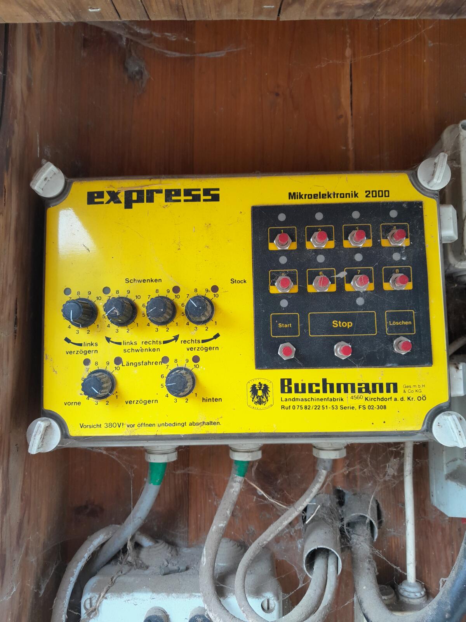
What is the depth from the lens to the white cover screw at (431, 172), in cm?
35.2
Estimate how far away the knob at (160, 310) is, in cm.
34.0
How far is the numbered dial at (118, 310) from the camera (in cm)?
34.0
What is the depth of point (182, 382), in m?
0.323
